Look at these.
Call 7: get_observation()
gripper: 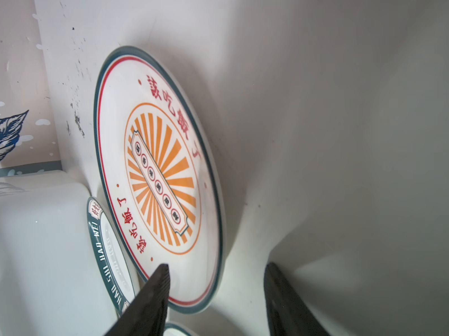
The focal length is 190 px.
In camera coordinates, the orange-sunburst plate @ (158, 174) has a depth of 5.6in.
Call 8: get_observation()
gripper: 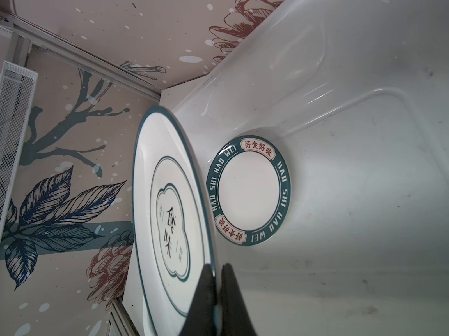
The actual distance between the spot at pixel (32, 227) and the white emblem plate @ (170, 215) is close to 24.1in.
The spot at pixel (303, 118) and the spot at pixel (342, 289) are 8.8in apart.
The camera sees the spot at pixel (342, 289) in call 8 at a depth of 9.5in.
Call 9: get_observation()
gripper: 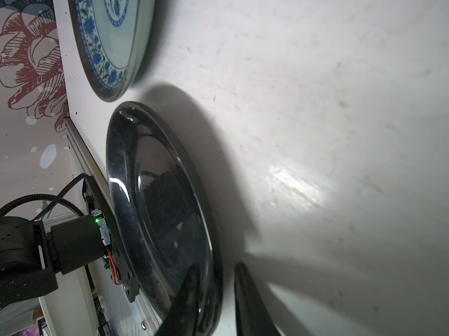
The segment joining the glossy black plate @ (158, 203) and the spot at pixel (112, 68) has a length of 4.2in.
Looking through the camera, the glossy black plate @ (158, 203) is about 5.4in away.
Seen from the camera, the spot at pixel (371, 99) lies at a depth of 1.8in.
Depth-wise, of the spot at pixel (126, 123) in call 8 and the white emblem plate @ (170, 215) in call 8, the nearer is the white emblem plate @ (170, 215) in call 8.
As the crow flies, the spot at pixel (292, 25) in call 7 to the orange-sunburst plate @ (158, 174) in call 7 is 4.7in.
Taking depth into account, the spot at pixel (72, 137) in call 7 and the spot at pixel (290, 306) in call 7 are 17.3in apart.
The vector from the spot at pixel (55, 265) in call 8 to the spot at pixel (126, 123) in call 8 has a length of 18.2in.
